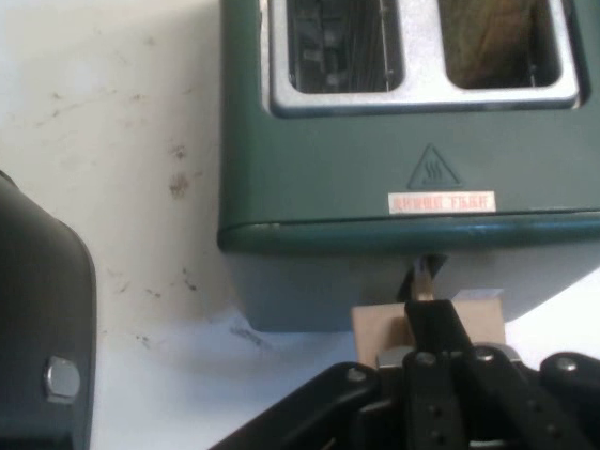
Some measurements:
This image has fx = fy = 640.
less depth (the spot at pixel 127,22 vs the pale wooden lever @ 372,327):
the pale wooden lever @ 372,327
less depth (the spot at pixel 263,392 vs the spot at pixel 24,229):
the spot at pixel 24,229
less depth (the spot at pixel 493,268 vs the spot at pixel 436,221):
the spot at pixel 436,221
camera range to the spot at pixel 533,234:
186 mm
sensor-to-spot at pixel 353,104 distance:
194 mm
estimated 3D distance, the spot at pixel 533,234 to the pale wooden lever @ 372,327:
54 mm
